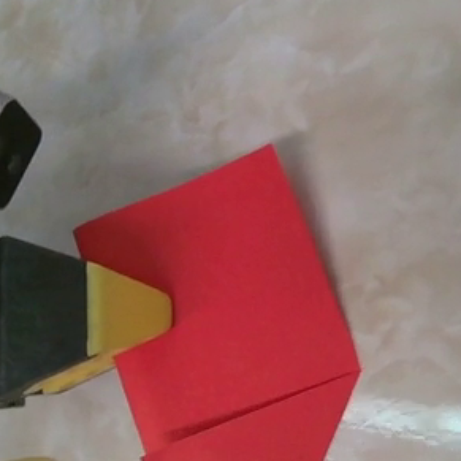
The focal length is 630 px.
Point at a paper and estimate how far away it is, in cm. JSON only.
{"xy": [238, 395], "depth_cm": 23.8}
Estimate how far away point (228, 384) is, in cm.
23.9
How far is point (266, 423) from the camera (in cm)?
23.5
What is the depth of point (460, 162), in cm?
22.5
